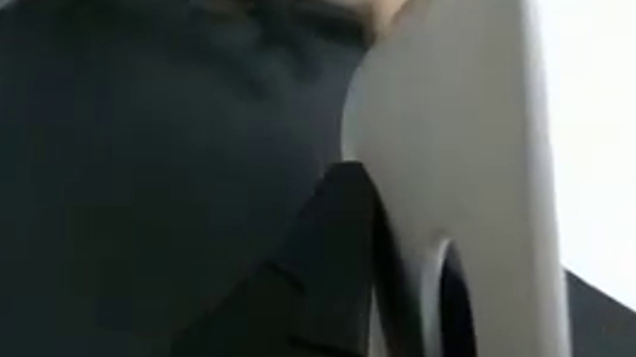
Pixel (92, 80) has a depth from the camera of 19in.
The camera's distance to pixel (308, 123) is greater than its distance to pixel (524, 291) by 20in.
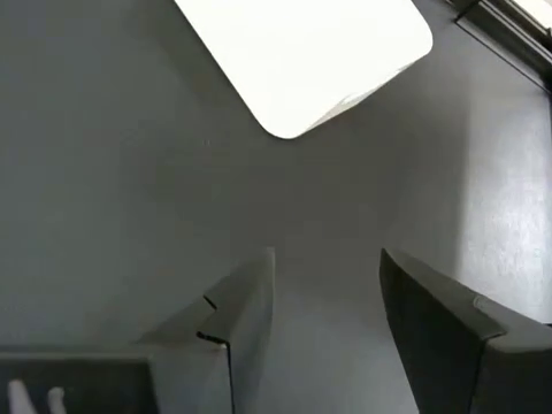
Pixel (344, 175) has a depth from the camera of 12in.
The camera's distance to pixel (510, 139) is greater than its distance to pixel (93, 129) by 7in.
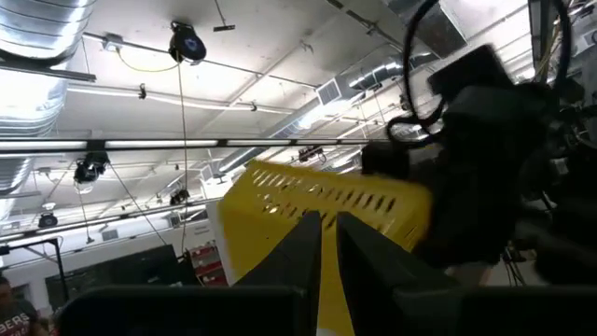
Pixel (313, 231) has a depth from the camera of 3in.
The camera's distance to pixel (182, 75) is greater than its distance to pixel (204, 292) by 115in.
